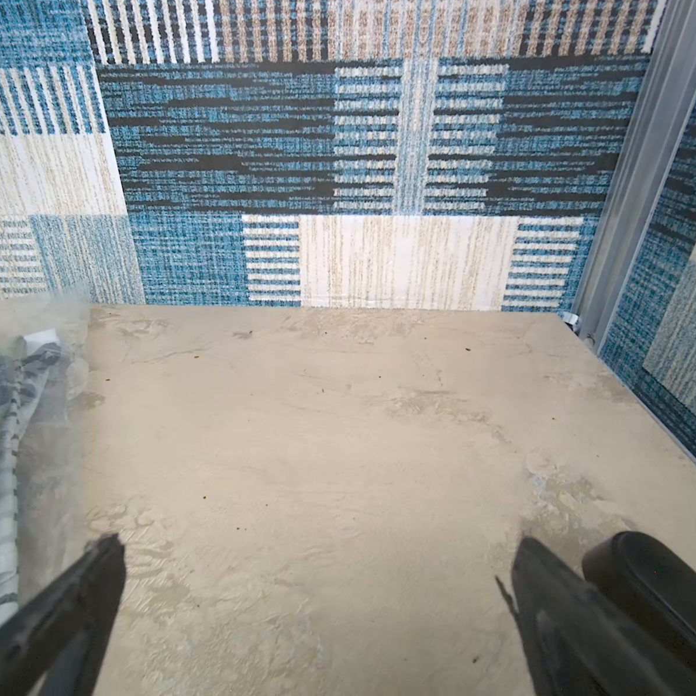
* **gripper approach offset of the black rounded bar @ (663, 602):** 3.2 cm.
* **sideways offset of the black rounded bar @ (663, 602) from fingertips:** Right by 13.1 cm.
